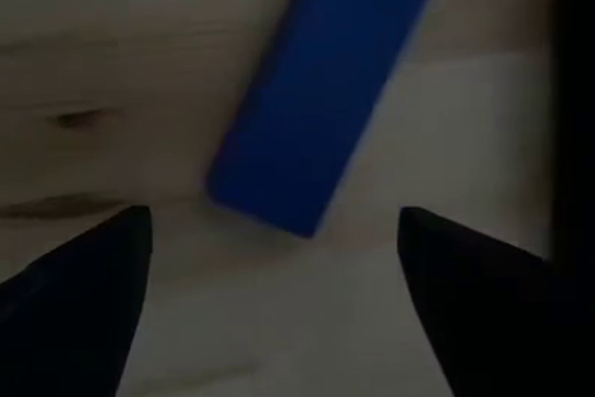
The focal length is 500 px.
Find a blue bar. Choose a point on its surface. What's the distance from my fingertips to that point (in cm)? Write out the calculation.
Where the fingertips would meet: at (279, 223), depth: about 10.9 cm
Blue bar: at (333, 73), depth: about 10.5 cm
Ahead = object depth - fingertip depth = 10.5 - 10.9 = -0.4 cm
Right of the fingertips: about 1.1 cm
Down from the fingertips: about -3.3 cm
Total distance = sqrt(ahead^2 + right^2 + down^2) = sqrt((-0.4)^2 + 1.1^2 + (-3.3)^2) = 3.5 cm
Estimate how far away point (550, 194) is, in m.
0.136
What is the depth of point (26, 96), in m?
0.102
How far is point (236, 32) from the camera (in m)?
0.109
